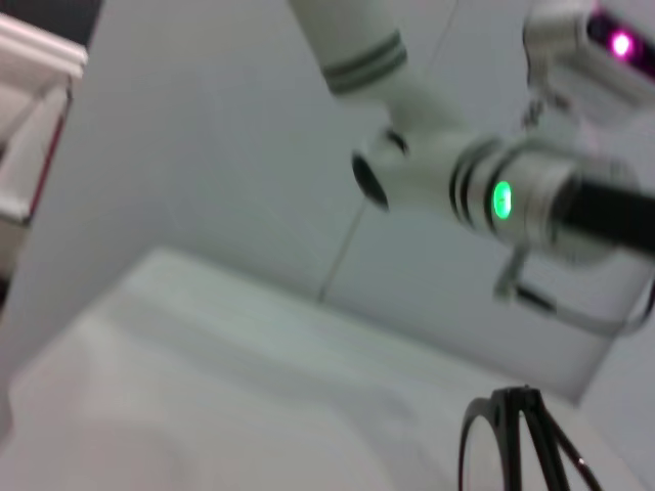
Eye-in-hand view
Input: does the point at column 302, row 448 sit closer to the lens than the point at column 130, row 101 does
Output: yes
Input: Report the point-to-point distance between the point at column 118, row 222 and the point at column 225, row 406. Give it in cm.
Output: 33.4 centimetres
Input: Depth to the point at column 23, row 430, please. Give it in cm.
Output: 37.0 centimetres
Input: how far between the point at column 71, row 453 and the point at column 130, row 101
Give it in cm.
Output: 44.4 centimetres
Input: depth check: the point at column 71, row 453 vs the point at column 225, row 406, which is farther
Output: the point at column 225, row 406
Input: Where along the depth axis is the point at column 118, row 222, counting from the camera, in cm?
Output: 72.6 centimetres
Input: Tell me how far it is between the point at column 23, row 430 and the point at column 190, row 442. Give it in cm.
Output: 10.3 centimetres
